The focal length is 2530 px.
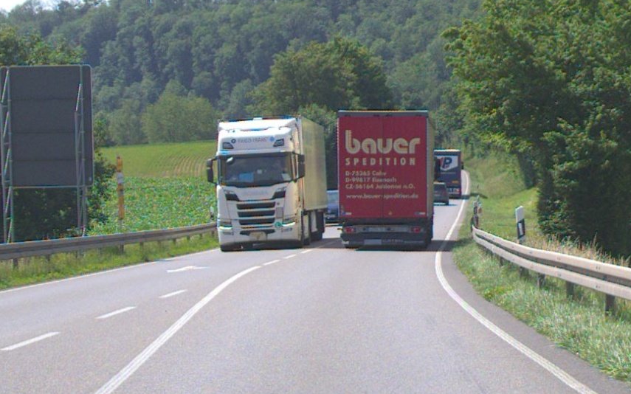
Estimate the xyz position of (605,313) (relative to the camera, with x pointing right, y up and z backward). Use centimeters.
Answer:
(308, -123, -2679)

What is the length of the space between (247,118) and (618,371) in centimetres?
5913

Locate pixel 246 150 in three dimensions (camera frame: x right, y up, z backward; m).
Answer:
(-2.07, 1.40, -76.85)

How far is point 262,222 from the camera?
76.8 meters

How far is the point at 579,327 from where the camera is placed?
2626 cm

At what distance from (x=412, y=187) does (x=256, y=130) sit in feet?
26.1

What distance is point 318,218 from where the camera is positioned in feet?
252

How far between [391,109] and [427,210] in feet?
9.87

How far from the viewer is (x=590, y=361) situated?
22.3 m

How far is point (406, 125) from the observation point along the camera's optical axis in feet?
232

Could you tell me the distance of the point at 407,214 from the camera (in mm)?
70485

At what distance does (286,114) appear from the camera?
261 ft

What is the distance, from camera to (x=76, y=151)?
6894 cm

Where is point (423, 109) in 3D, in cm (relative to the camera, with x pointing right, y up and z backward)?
(300, 241, -7049)

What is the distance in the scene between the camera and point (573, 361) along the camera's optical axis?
22.3 meters
